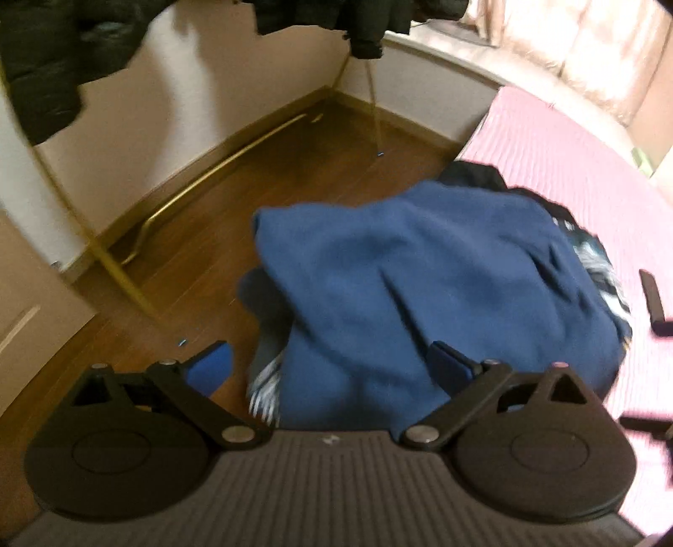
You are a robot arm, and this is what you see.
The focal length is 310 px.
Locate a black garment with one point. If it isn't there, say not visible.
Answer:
(475, 174)
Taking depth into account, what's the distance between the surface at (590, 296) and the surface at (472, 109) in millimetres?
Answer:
1387 millimetres
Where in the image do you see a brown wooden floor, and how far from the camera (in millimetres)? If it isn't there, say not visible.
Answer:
(260, 185), 1275 millimetres
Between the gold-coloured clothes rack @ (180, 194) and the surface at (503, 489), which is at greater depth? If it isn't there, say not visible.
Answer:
the gold-coloured clothes rack @ (180, 194)
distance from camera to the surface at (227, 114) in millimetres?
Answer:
1200 millimetres
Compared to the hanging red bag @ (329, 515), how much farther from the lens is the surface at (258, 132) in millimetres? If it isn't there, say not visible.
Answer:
not visible
